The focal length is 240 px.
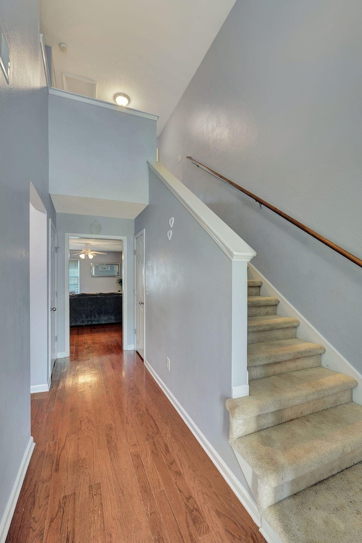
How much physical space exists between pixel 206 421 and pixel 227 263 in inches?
49.4

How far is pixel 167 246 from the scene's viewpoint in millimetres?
2648

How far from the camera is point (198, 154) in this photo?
425 cm

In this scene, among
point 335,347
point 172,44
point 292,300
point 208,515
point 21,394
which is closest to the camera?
point 208,515

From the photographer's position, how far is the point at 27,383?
5.96ft

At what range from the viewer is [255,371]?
1.85m

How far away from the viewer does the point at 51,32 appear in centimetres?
348

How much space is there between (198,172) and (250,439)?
3.95 m

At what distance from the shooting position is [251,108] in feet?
9.63

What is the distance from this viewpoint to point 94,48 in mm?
3750

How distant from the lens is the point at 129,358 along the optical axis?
390 centimetres

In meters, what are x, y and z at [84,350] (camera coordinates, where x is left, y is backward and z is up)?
(1.77, -4.31, -1.46)

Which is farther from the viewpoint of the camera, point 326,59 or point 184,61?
point 184,61

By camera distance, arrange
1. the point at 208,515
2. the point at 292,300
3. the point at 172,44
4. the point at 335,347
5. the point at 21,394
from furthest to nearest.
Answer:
the point at 172,44
the point at 292,300
the point at 335,347
the point at 21,394
the point at 208,515

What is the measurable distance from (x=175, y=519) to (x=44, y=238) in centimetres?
279

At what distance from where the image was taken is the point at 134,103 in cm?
510

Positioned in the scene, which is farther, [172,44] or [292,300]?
[172,44]

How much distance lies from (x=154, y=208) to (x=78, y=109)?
1.58 meters

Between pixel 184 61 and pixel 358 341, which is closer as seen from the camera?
pixel 358 341

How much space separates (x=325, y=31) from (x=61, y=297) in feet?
14.7

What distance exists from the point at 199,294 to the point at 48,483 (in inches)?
64.6

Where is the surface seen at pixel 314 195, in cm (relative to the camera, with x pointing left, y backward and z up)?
(-122, -215, 69)

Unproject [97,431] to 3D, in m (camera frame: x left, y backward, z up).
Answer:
(0.74, -2.08, -1.41)
